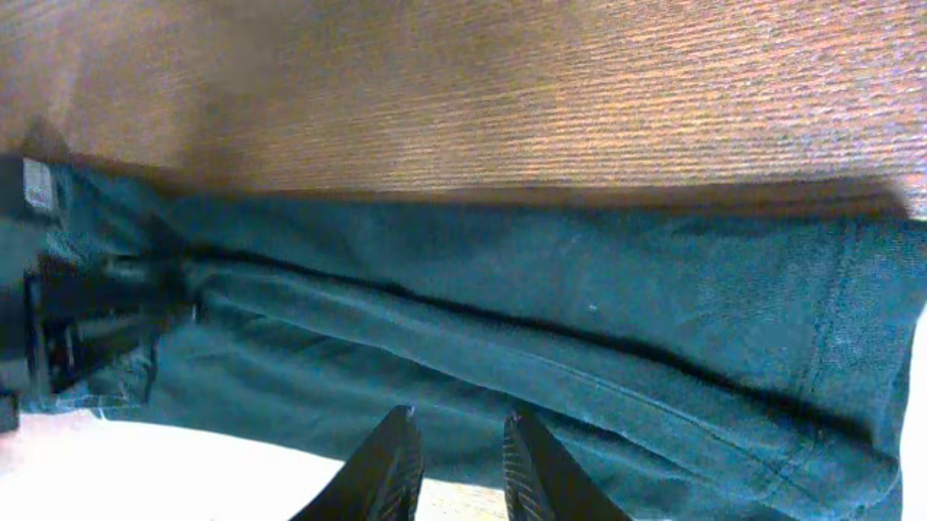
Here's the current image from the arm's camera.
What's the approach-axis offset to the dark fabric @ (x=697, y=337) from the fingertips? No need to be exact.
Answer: ~7 centimetres.
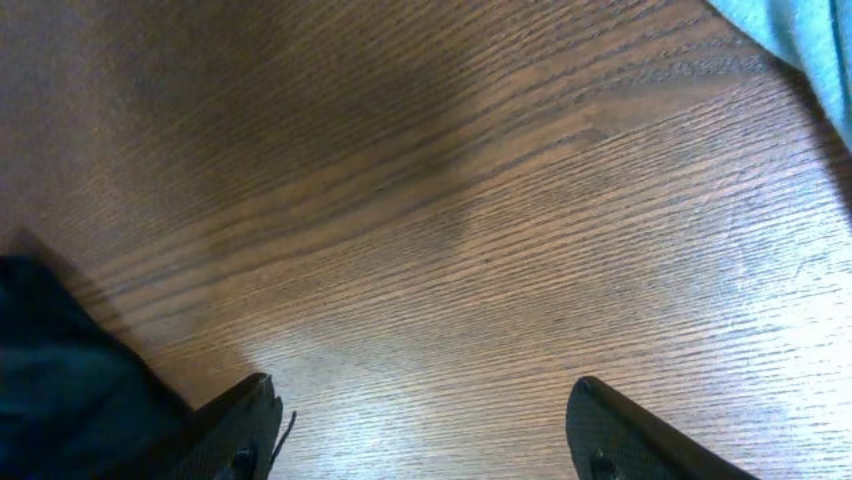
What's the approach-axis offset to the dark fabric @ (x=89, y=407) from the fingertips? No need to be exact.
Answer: ~9 centimetres.
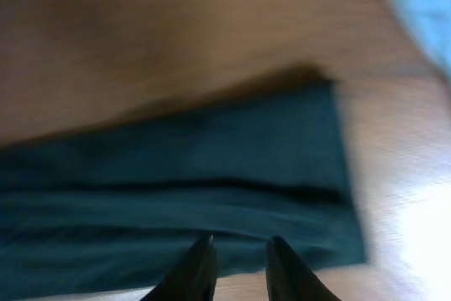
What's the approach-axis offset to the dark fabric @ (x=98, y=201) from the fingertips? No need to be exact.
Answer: ~11 centimetres.
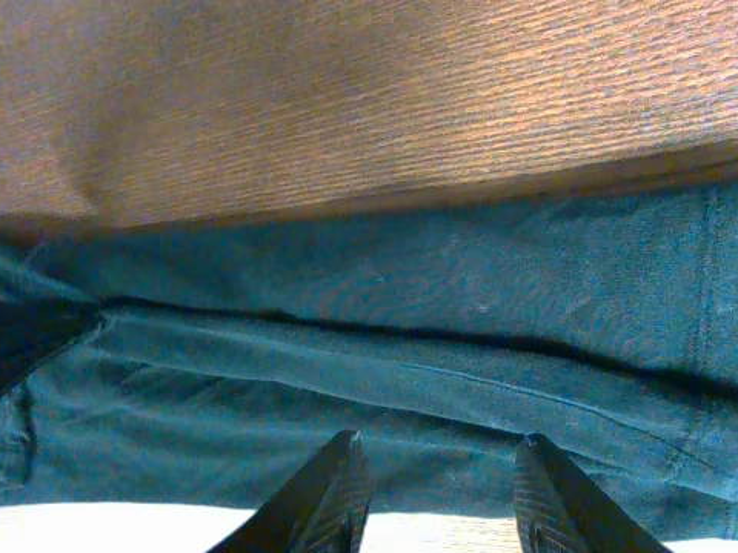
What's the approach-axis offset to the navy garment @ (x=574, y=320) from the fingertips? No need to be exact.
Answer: ~8 centimetres.
